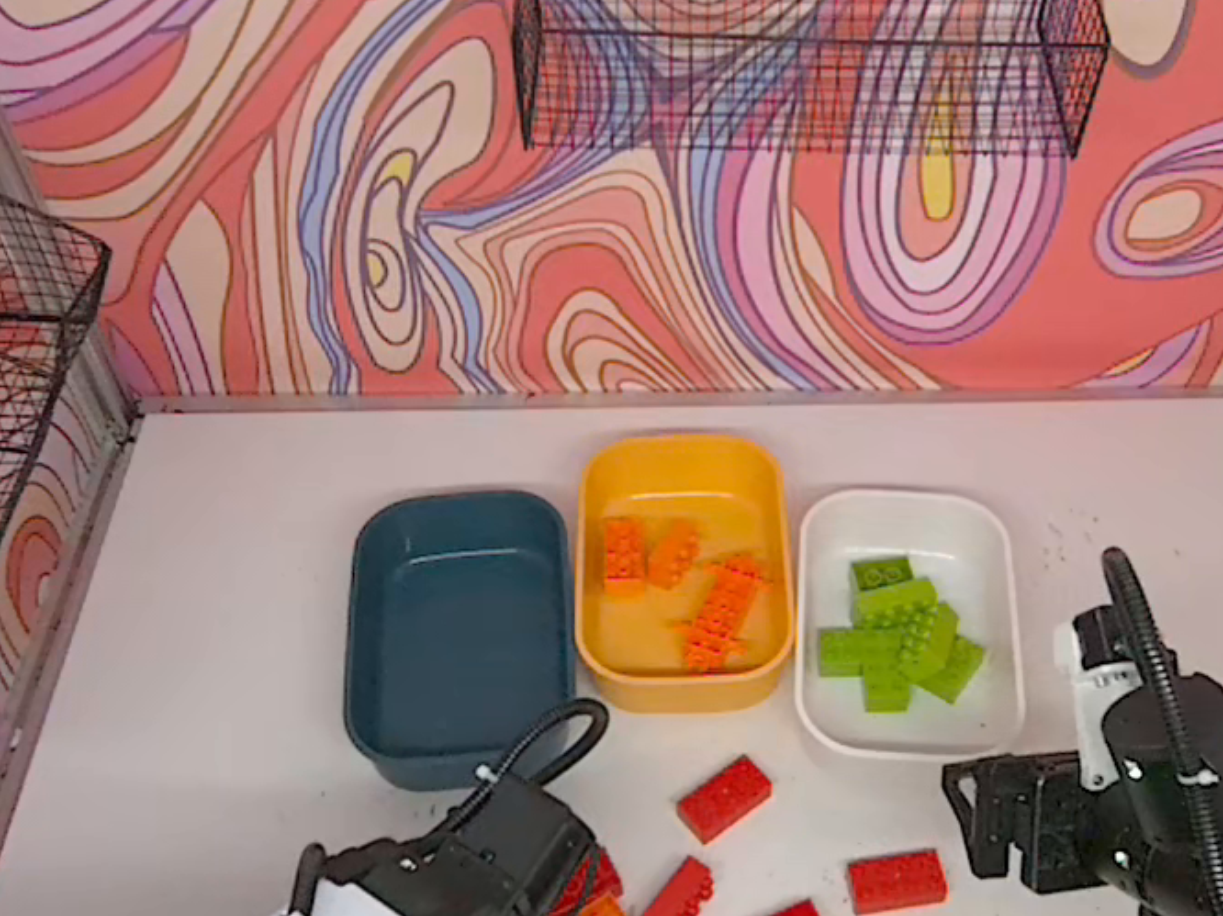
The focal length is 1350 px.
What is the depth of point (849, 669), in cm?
104.3
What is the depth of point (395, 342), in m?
1.24
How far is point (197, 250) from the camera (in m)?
1.15
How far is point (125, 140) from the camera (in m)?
1.08
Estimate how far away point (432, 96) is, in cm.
106.1
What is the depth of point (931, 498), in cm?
109.4
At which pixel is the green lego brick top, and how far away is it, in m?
(898, 614), 1.058 m
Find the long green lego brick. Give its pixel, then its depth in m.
(843, 654), 1.043 m
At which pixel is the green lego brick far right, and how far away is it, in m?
(950, 678), 1.024 m
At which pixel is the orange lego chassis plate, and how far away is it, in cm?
(720, 615), 106.1 cm
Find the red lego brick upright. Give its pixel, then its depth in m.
(689, 883), 0.914 m
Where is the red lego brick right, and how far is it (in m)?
(908, 880), 0.919 m
